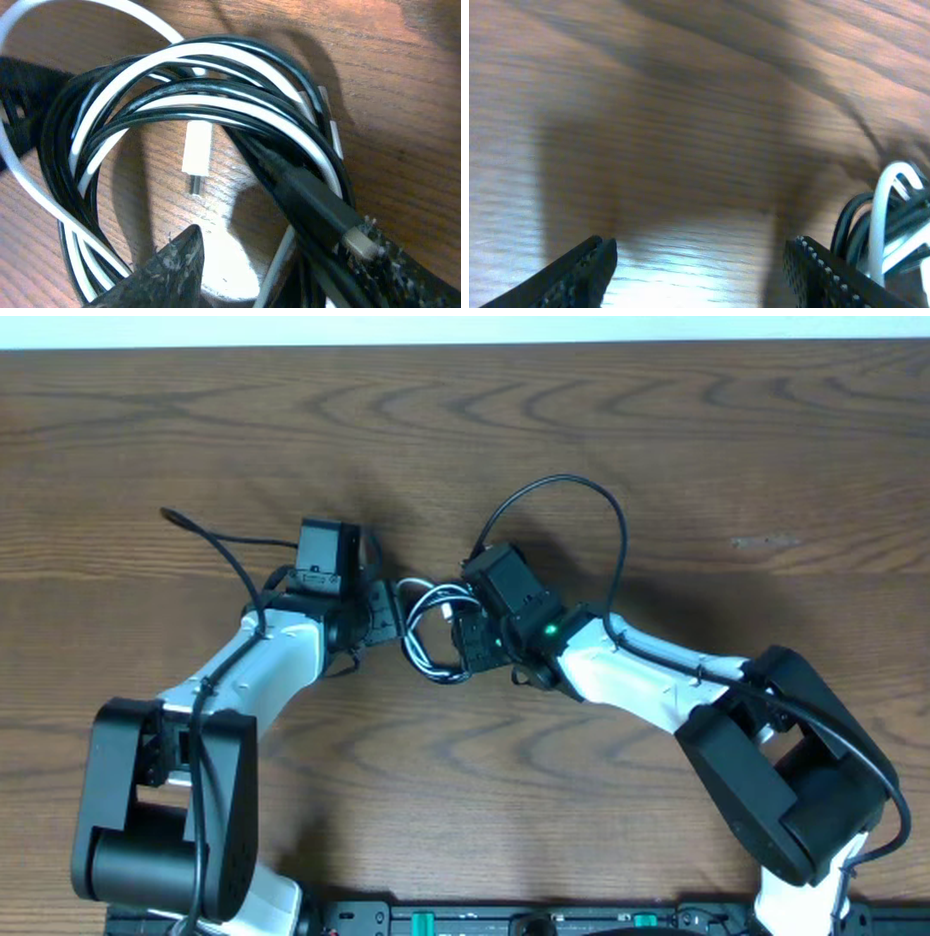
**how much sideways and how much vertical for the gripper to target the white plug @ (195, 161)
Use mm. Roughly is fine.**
left: 30 / up: 22

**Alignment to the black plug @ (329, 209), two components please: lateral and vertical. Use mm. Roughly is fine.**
right: 15 / up: 30

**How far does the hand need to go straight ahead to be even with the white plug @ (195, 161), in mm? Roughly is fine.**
28

